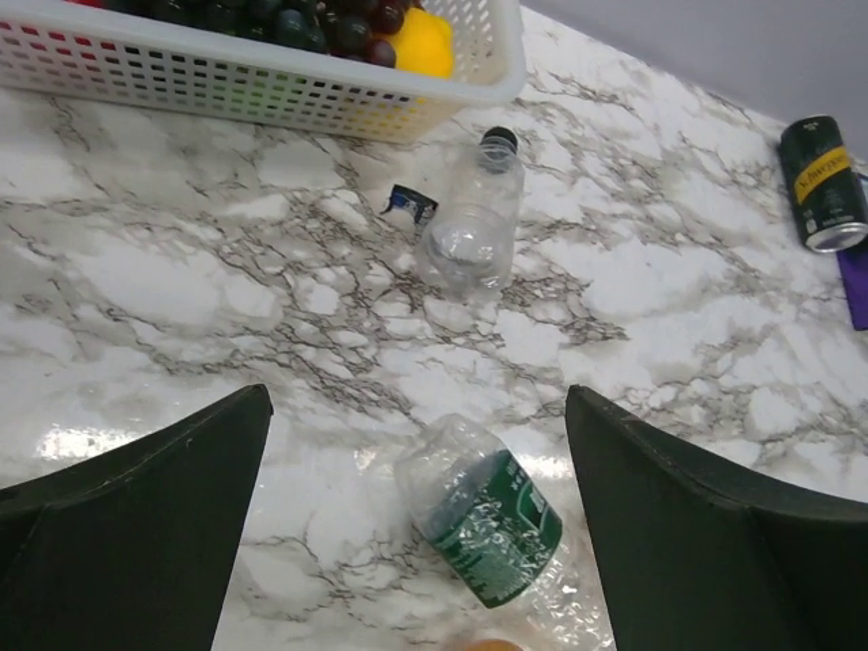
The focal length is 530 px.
Along the camera axes (x right, y down, z forward), how far is the bottle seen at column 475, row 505 from the camera in each direction? Give signed values in meters. [0.021, 0.096, 0.295]
Find the green label in the camera frame (x right, y down, z forward) and report its coordinates in meters. [0.033, 0.119, 0.291]
